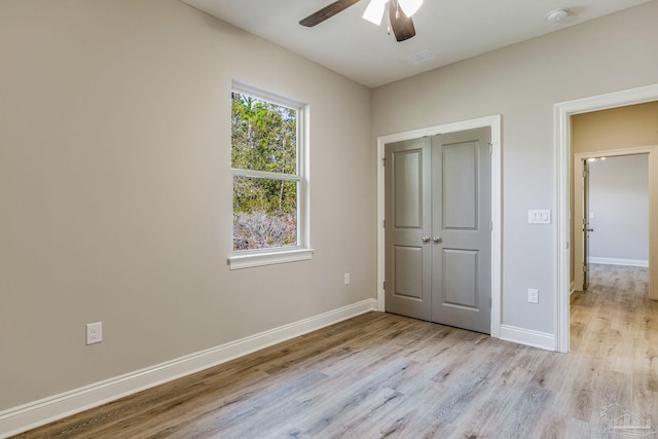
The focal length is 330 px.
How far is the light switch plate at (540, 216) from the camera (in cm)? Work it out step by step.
Edge pixels: (527, 216), (550, 216)
True size ≈ 20.3 cm
Size in the image = 550 − 527 = 23 px
Distance from the camera = focal length × true size ÷ size in the image = 330 × 20.3 ÷ 23 = 291.3 cm
